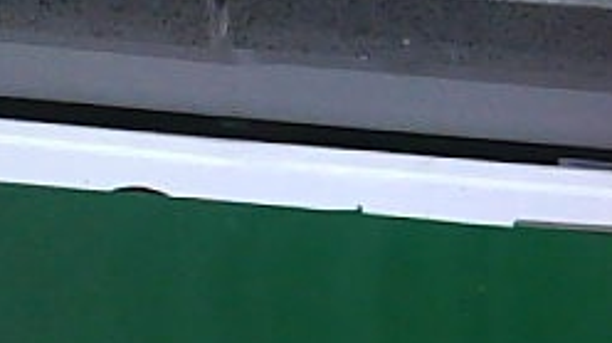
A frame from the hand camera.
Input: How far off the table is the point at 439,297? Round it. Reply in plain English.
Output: It's 3 inches up.
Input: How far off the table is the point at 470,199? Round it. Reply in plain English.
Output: Its height is 0 inches.
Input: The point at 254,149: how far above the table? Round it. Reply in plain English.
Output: Its height is 0 inches.
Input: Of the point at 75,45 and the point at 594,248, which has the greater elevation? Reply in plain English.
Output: It's the point at 594,248.
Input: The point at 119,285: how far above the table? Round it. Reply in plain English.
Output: It's 3 inches up.
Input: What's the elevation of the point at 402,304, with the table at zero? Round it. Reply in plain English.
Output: Its height is 3 inches.
